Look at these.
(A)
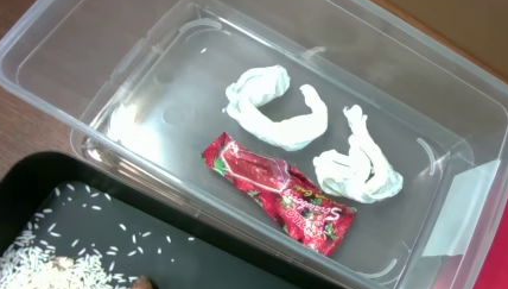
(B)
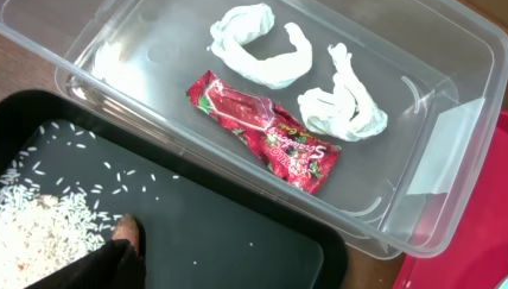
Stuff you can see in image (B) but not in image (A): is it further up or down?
down

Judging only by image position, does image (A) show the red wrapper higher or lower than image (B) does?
lower

